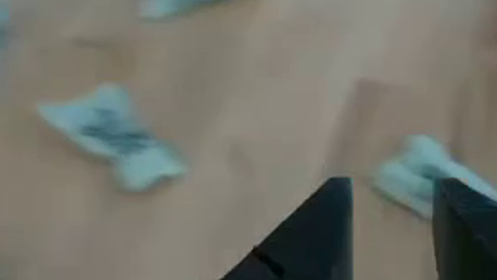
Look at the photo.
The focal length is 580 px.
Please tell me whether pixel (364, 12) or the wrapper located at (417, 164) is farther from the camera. pixel (364, 12)
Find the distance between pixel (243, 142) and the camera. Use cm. 22.7
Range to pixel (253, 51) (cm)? 25.1
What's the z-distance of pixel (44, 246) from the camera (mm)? 213
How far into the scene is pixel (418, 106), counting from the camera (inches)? 8.9
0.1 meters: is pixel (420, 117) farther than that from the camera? yes
